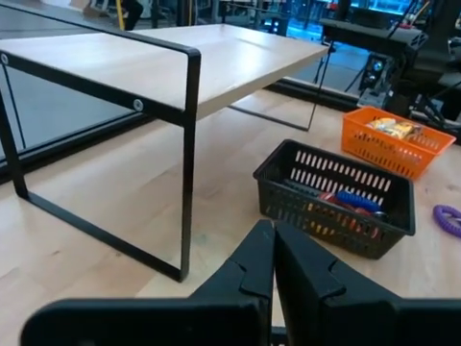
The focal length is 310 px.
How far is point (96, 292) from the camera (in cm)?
24.8
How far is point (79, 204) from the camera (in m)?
0.332
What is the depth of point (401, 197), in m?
0.348
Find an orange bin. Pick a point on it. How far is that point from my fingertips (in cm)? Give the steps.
Where the fingertips would meet: pixel (271, 230), depth ≈ 11.0 cm
Orange bin: pixel (405, 157), depth ≈ 46.8 cm
Forward = object depth - fingertip depth = 46.8 - 11.0 = 35.8 cm
Right of the fingertips ≈ 23.7 cm
Down from the fingertips ≈ -4.8 cm
Straight-line distance = √(forward² + right² + down²) = √(35.8² + 23.7² + (-4.8)²) = 43.2 cm
